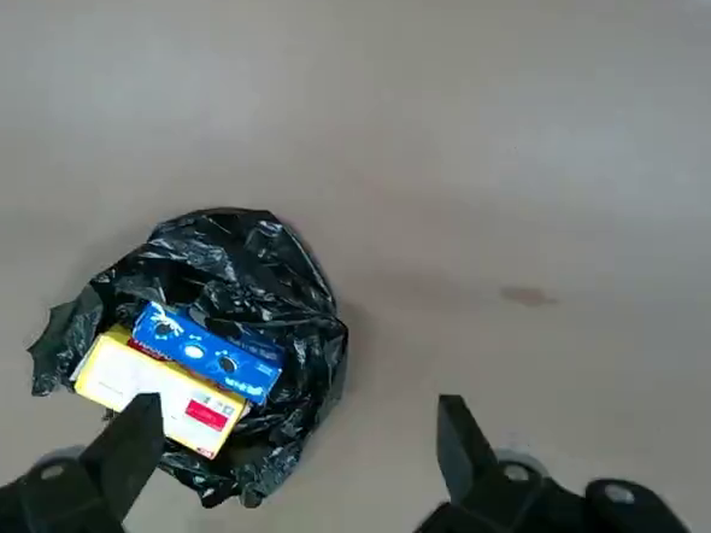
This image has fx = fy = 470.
How far in front of the end effector tip, along its axis, is the blue box located at (246, 363)?
Options: 38.8 centimeters | 61.3 centimeters | 97.0 centimeters
Answer: 38.8 centimeters
How far in front of the end effector tip, along its axis, is the black bag located at (235, 264)?
Options: 15.2 centimeters | 50.3 centimeters | 22.7 centimeters | 33.7 centimeters
Answer: 33.7 centimeters
is it lined up with the black bag located at (235, 264) within 4.9 centimeters or not
Options: Yes | No
Answer: No
how far left or right do the fingers have to go to be in line with the blue box located at (246, 363)
Options: 9.5 centimeters left | 9.5 centimeters right
Answer: 9.5 centimeters left
